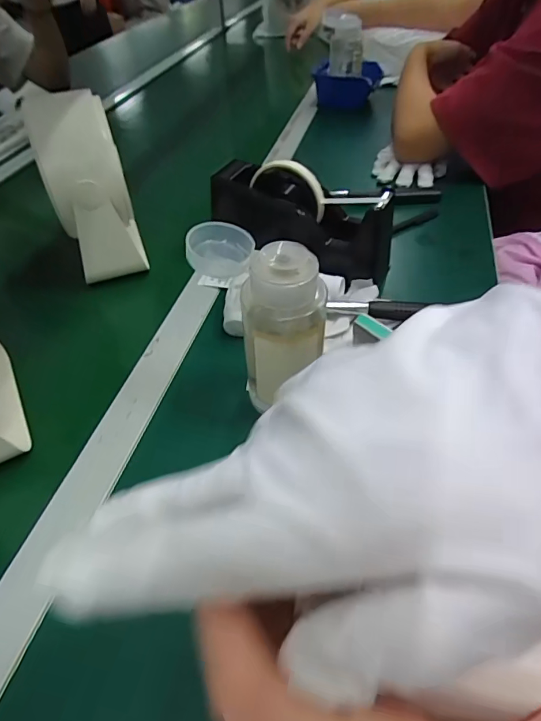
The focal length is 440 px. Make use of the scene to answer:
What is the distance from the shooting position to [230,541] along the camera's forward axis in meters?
0.108

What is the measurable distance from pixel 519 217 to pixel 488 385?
702mm

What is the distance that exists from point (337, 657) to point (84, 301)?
0.500 meters

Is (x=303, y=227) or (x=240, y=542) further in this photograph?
(x=303, y=227)

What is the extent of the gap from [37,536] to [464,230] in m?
0.552

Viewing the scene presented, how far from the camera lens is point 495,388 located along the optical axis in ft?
0.368

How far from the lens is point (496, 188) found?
0.646 m

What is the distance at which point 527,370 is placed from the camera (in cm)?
11.3

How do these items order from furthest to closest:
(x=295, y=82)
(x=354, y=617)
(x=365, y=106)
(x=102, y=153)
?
(x=295, y=82), (x=365, y=106), (x=102, y=153), (x=354, y=617)

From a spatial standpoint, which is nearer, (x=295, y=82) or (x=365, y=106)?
(x=365, y=106)

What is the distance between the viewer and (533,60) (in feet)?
1.687

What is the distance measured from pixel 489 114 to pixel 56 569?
664 mm

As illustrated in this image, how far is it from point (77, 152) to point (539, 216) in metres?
0.658

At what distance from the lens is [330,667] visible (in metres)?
0.099

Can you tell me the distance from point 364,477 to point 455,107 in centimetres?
60.0

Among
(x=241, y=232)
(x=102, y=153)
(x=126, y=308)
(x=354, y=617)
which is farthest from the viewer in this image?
(x=126, y=308)

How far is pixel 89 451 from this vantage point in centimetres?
35.5

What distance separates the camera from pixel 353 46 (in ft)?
2.542

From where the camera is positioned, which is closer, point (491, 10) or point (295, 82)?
point (491, 10)

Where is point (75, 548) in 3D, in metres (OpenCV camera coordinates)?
(-0.137, 0.131, 0.312)

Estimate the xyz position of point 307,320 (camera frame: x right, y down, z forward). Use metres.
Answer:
(0.024, -0.027, 0.296)

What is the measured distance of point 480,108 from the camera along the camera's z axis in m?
0.551

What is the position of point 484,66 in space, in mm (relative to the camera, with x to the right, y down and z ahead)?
(261, -360, 544)
